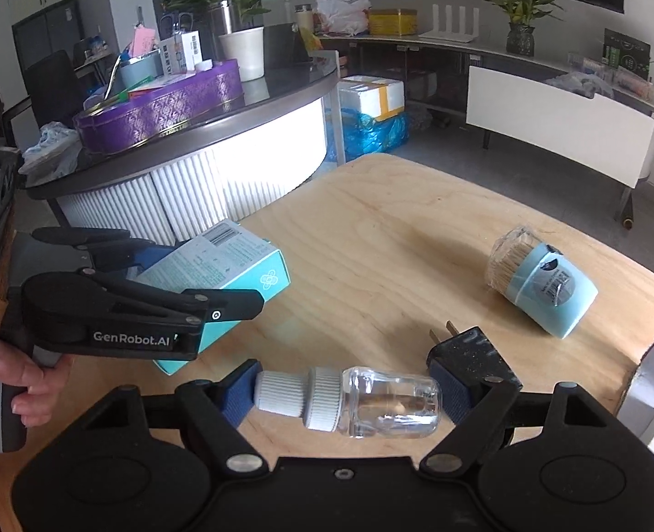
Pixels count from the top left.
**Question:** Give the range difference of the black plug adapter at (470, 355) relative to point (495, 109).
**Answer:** about -0.719m

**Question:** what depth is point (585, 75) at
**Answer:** about 0.675m

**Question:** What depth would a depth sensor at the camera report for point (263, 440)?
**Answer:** about 0.160m

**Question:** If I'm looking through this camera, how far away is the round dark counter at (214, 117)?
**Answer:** about 0.418m

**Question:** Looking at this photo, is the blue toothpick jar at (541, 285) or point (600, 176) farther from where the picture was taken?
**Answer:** point (600, 176)

